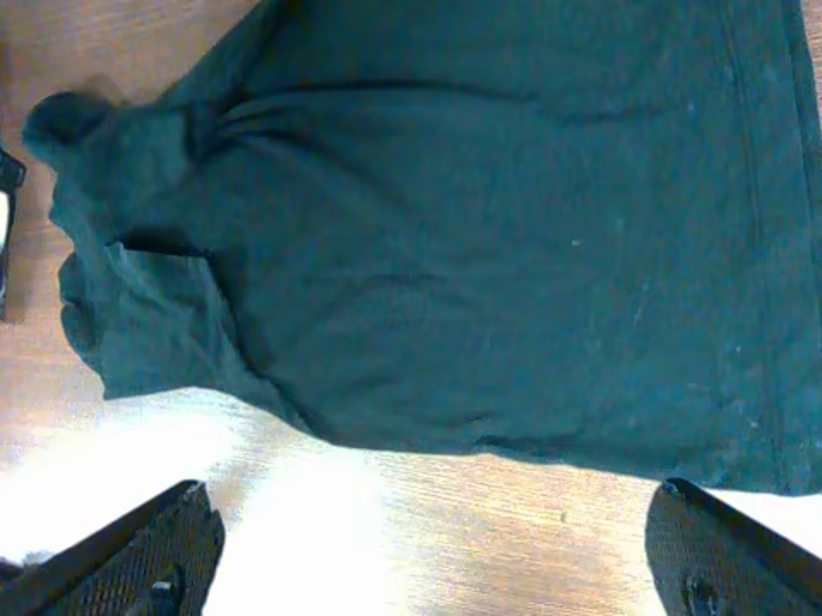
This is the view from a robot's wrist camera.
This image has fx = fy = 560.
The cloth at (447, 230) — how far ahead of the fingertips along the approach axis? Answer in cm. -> 26.0
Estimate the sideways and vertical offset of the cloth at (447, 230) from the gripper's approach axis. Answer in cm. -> right by 0.9, then down by 2.9
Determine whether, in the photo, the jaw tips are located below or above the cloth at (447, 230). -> below
